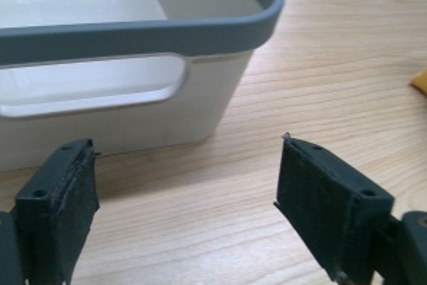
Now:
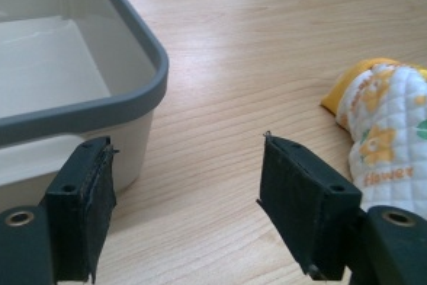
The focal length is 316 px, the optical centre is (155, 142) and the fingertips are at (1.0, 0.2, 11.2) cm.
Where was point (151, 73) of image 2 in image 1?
[256, 8]
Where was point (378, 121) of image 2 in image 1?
out of view
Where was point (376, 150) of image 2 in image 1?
out of view
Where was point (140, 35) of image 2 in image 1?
out of view
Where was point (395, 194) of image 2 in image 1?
out of view
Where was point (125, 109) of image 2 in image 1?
[237, 35]
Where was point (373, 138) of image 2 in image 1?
out of view
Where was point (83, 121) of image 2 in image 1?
[187, 42]
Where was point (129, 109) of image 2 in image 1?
[241, 37]
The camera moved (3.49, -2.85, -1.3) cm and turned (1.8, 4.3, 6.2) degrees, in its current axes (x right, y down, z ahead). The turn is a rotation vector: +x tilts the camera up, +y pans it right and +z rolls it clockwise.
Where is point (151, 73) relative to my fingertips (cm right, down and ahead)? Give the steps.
Same point in image 1: (256, 8)
Lens distortion: small
Without the rotation = (256, 8) rotated by (-1.8, -4.3, -6.2) degrees = (215, 13)
Disparity in x = 215 - 151 = 64 px
Pixels from centre = 215 - 155 = 60 px
Depth = (focal length · move right - pixels from centre · move ahead) / disparity = (316 · 3.49 - 60 · (-1.3)) / 64 = (1102.84 - (-78)) / 64 = 1180.84 / 64 = 18.5 cm
Right of the camera = (x - centre x) · depth / focal length = (151 - 155) · 18.5 / 316 = -0.2 cm
Down from the camera = (y - centre y) · depth / focal length = (73 - 142) · 18.5 / 316 = -4.0 cm
Offset = (right, down, depth) - fingertips = (-0.2, -4.0, 18.5) - (1.0, 0.2, 11.2) = (-1.2, -4.2, 7.3) cm
Between the fingers? no
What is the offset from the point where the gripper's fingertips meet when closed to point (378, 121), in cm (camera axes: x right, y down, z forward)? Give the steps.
Same point in image 1: out of view, so can't triangulate
Estimated depth ≈ 22.3 cm
Right of the camera ≈ 15.9 cm
Down from the camera ≈ -1.5 cm
Offset = (right, down, depth) - fingertips = (15.9, -1.5, 22.3) - (1.0, 0.2, 11.2) = (14.9, -1.7, 11.1) cm
Between the fingers? no
